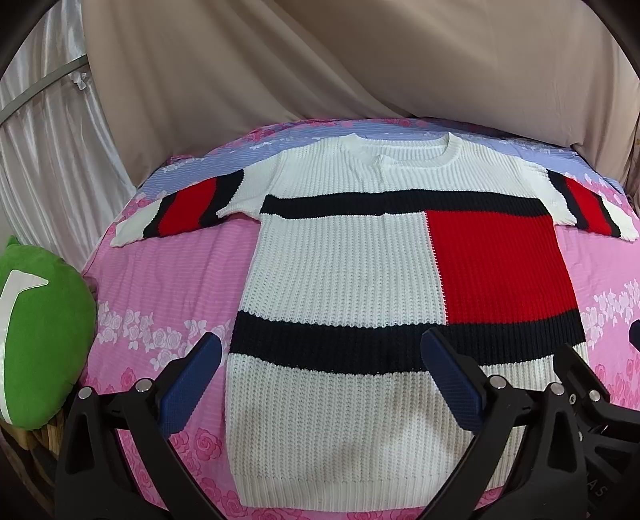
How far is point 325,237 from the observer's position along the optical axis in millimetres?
306

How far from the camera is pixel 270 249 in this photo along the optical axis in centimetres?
30.8

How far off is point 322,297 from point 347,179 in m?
0.20

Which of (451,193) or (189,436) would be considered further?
(451,193)

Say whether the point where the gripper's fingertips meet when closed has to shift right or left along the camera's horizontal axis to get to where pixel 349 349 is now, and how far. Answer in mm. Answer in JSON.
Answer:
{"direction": "right", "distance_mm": 29}

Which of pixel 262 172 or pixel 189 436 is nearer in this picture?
pixel 189 436

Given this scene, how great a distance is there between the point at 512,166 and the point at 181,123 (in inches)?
31.69

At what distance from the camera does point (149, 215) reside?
44.8cm

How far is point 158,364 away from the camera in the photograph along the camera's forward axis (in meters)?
0.24

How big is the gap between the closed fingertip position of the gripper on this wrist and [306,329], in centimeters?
11.3

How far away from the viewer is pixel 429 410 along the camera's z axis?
0.556 feet

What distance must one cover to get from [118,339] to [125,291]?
9.4cm

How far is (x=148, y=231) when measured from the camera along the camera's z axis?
408 mm

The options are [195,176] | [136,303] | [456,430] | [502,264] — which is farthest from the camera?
[195,176]

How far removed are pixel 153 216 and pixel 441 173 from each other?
1.853 ft

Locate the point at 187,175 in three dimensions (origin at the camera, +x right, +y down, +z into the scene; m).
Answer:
(-0.326, -0.214, 0.521)

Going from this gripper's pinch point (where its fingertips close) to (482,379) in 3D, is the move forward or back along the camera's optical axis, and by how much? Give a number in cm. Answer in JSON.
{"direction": "back", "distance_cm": 6.5}

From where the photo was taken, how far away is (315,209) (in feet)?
1.11

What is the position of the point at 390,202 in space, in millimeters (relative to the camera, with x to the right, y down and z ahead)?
(98, -83, 323)

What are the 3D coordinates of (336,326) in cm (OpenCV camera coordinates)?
(1.7, 6.2, 23.5)

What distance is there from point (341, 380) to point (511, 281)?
219 mm

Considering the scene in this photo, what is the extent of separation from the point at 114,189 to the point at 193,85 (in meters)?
0.34

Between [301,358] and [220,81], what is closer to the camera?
[301,358]

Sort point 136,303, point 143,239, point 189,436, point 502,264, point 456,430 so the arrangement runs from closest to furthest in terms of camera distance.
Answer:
point 456,430
point 189,436
point 502,264
point 136,303
point 143,239

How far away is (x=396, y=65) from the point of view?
0.38 m

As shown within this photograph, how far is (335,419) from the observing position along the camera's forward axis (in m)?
0.18

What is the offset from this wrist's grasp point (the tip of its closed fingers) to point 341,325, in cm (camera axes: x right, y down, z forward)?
(2.2, 2.6, 10.4)
